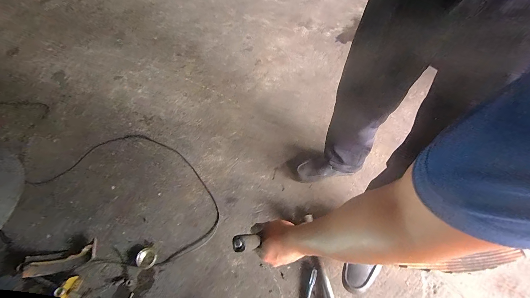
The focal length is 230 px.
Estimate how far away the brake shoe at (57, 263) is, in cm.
91.5
